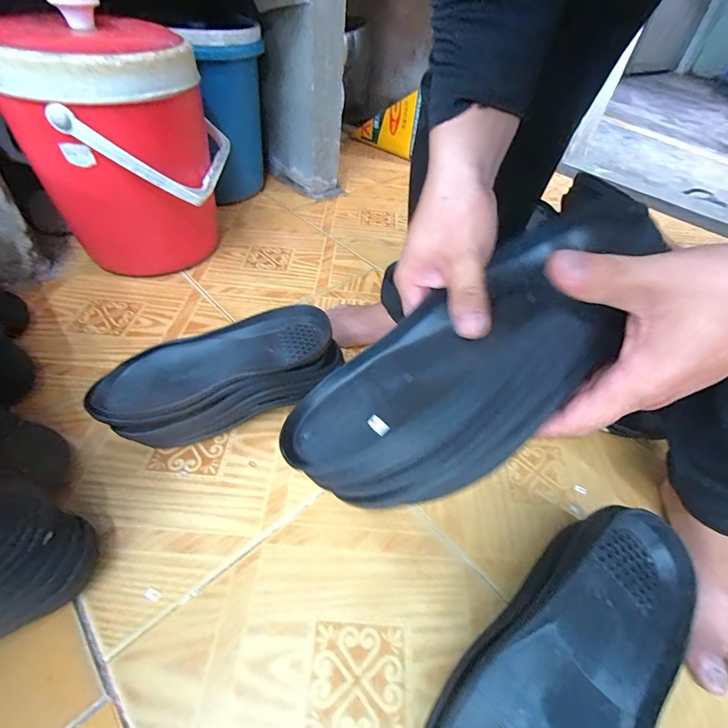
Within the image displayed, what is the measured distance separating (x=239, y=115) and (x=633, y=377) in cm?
88.4

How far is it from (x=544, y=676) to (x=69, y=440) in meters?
0.517

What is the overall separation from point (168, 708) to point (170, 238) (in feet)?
2.195

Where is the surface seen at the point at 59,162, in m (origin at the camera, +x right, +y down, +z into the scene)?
(-0.465, -0.307, 0.582)

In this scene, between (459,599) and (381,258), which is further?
(381,258)

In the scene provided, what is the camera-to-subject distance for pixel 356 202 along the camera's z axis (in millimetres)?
934

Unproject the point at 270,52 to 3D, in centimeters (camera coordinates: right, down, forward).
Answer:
(-20.2, -67.0, 81.9)

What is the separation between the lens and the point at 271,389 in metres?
0.450

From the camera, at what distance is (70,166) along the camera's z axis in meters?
0.592

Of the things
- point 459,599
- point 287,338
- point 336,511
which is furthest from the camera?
point 287,338

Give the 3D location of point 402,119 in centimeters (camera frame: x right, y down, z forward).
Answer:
(10.9, -69.4, 108.4)

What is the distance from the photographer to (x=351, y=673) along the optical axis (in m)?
0.330

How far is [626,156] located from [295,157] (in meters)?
1.715

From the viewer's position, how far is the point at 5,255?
587mm

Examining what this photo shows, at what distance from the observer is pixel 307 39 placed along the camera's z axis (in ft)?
2.433

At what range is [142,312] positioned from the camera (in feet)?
2.004

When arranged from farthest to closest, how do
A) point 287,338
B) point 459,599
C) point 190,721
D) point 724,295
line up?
point 287,338, point 459,599, point 190,721, point 724,295

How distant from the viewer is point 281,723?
12.00 inches

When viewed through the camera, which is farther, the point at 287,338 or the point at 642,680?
the point at 287,338

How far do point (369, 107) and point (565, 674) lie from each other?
1.564 meters

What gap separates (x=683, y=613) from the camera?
0.294 metres

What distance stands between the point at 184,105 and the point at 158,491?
0.556 metres

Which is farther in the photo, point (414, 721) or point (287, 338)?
point (287, 338)
